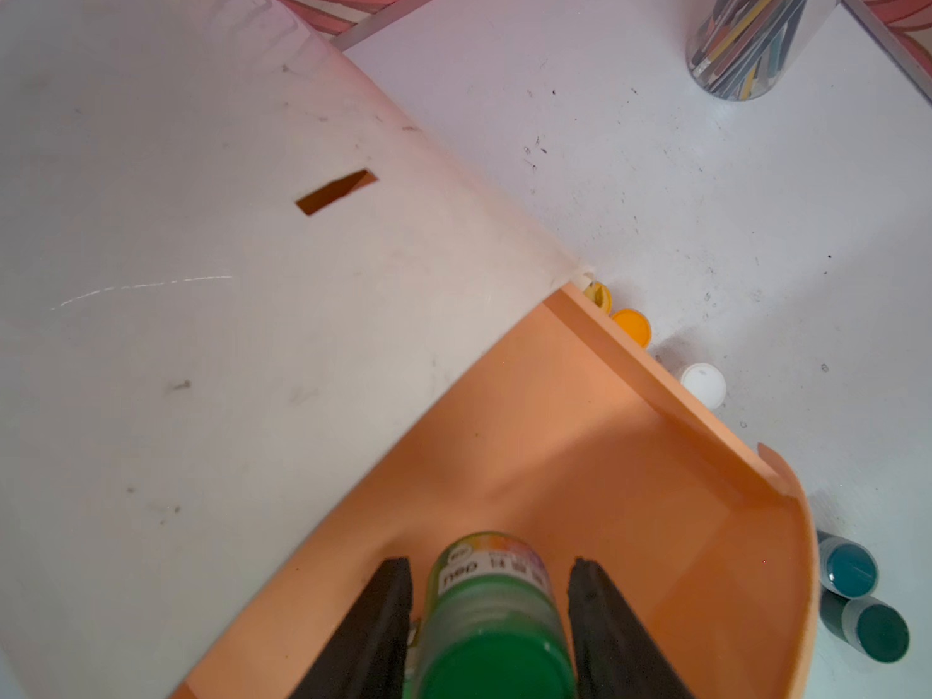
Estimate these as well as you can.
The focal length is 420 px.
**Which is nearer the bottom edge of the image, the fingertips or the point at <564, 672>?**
The point at <564, 672>.

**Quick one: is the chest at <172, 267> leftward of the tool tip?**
Yes.

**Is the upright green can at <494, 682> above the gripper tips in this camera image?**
No.

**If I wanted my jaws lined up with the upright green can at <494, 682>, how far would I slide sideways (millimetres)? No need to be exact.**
1mm to the right.

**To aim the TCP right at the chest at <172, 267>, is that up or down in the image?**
Up.

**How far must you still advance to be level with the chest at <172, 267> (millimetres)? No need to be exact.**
Around 36mm.

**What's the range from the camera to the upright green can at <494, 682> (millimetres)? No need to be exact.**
Around 77mm.

